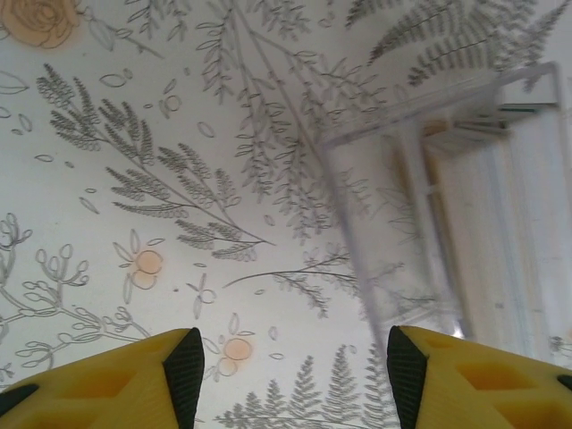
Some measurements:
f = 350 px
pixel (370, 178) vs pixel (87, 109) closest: Pixel (87, 109)
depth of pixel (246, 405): 6.7 inches
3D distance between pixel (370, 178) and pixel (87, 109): 4.9 inches
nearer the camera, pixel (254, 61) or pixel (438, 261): Pixel (254, 61)
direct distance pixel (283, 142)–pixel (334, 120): 1.0 inches
